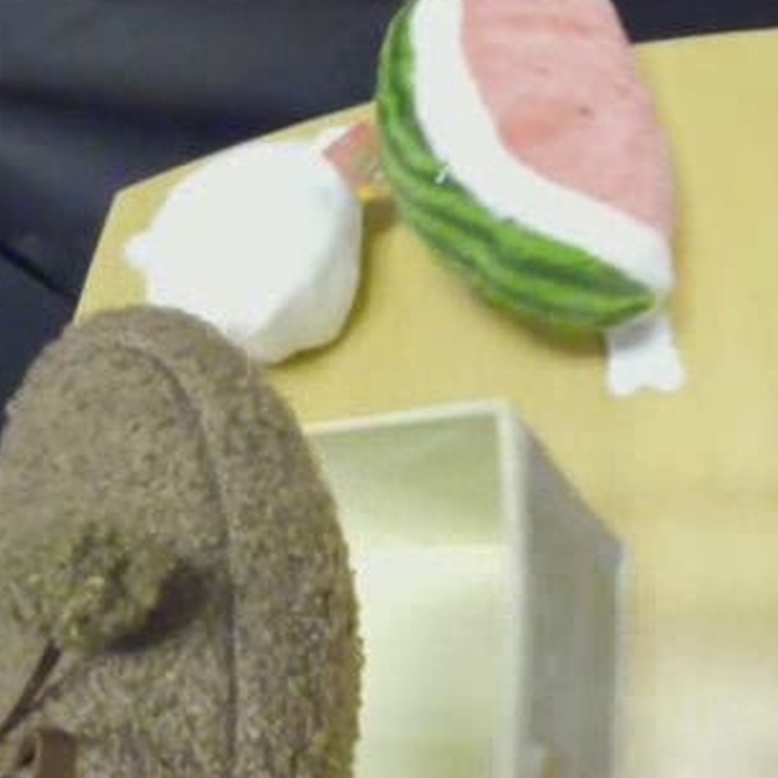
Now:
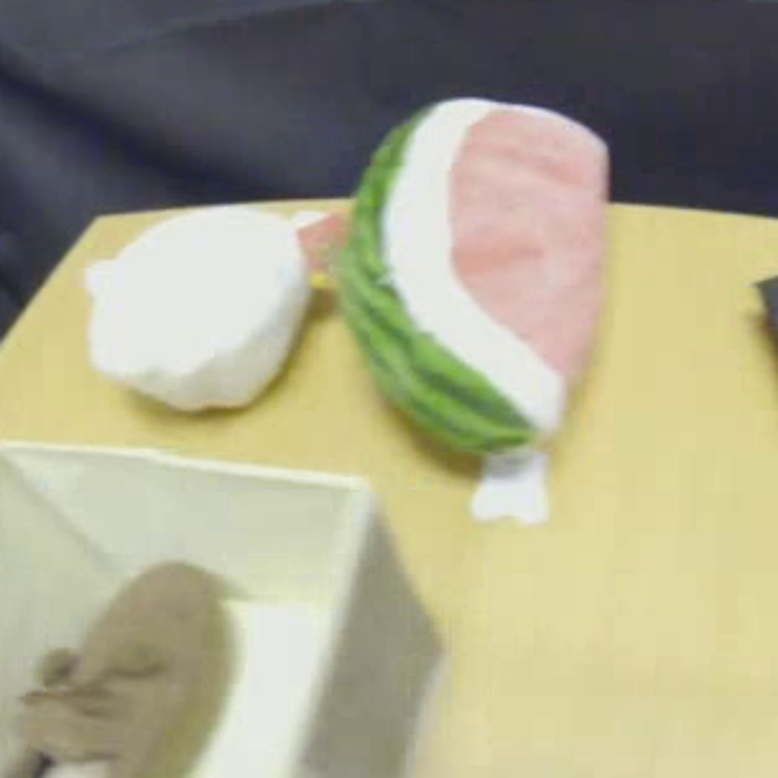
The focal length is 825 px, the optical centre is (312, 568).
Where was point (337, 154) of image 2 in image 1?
[333, 66]
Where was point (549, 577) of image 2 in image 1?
[716, 446]
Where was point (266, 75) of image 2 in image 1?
[227, 10]
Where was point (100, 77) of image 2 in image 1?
[60, 59]
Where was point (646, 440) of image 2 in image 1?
[763, 280]
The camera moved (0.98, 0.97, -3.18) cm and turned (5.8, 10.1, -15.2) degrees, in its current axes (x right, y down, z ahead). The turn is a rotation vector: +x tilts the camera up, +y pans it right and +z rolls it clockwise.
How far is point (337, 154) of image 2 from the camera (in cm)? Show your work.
Match in image 1: (333, 66)
Lens distortion: too large to triangulate
Depth ~ 70.3 cm
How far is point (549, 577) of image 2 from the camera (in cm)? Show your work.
Match in image 1: (716, 446)
Lens distortion: too large to triangulate
Depth ~ 42.3 cm
